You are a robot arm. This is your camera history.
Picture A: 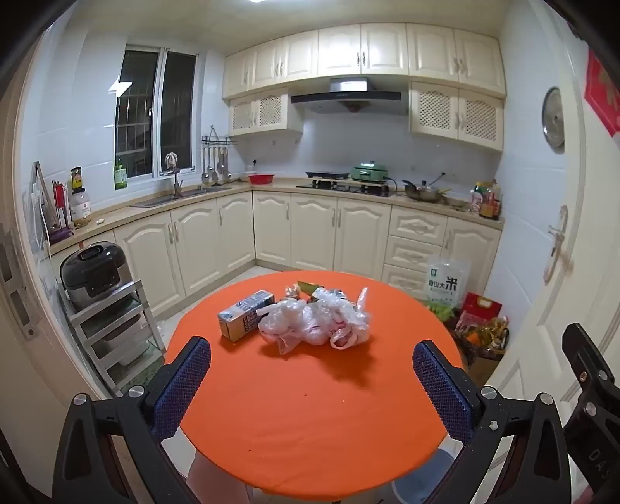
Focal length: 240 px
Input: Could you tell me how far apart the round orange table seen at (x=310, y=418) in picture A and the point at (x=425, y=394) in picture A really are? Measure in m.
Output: 0.18
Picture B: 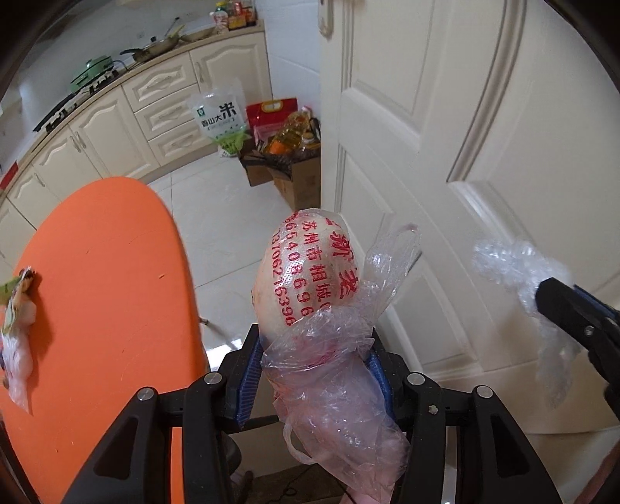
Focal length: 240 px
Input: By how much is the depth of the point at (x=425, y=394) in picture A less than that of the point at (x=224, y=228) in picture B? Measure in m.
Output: 0.84
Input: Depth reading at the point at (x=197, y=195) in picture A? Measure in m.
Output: 1.69
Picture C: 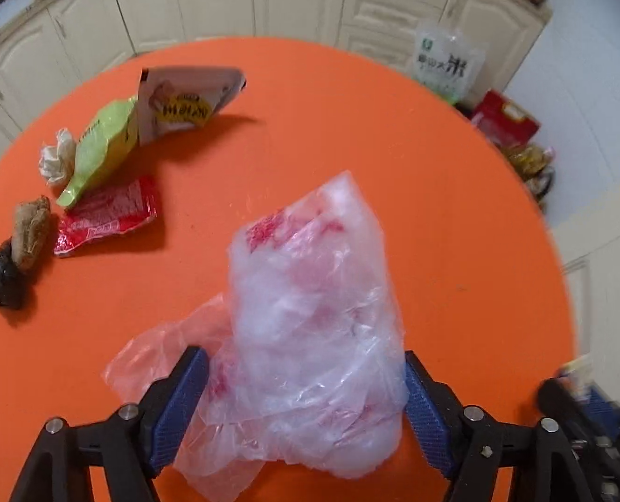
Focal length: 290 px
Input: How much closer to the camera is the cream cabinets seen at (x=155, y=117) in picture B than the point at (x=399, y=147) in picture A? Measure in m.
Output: 0.89
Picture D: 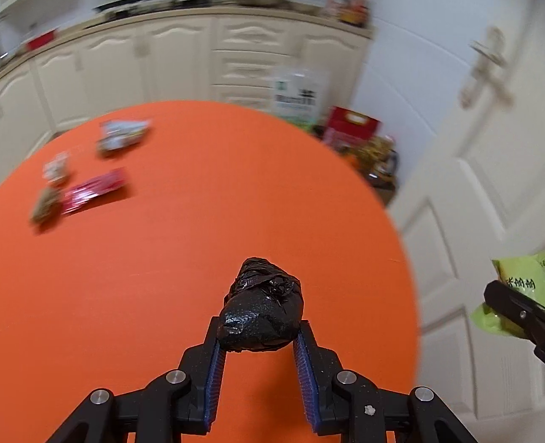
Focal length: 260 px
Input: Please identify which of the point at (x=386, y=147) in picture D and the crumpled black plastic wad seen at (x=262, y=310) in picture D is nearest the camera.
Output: crumpled black plastic wad seen at (x=262, y=310) in picture D
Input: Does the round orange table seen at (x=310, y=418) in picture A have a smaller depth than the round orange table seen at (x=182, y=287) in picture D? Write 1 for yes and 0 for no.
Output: 0
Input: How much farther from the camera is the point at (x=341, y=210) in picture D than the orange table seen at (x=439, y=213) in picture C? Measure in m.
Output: 0.17
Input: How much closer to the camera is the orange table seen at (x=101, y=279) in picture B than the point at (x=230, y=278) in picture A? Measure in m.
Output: 1.92
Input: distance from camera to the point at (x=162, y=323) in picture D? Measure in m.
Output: 0.22
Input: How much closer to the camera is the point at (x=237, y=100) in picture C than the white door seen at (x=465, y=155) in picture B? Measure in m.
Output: 0.04
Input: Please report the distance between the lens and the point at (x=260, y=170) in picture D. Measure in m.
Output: 0.36
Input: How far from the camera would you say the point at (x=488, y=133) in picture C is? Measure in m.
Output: 0.91
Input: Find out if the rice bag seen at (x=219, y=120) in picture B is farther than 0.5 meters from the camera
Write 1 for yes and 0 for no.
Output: 1
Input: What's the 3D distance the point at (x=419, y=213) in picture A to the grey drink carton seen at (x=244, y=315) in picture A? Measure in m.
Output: 1.49
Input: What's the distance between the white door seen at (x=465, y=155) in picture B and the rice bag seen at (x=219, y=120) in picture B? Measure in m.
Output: 1.39
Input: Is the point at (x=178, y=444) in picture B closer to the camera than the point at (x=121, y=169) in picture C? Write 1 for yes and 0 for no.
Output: 1
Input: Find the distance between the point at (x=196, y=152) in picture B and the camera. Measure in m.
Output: 1.36
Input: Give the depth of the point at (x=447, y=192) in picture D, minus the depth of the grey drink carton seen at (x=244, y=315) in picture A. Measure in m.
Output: 0.17
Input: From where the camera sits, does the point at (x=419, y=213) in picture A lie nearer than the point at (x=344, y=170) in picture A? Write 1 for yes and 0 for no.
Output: 1
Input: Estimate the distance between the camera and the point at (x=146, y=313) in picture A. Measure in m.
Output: 0.77
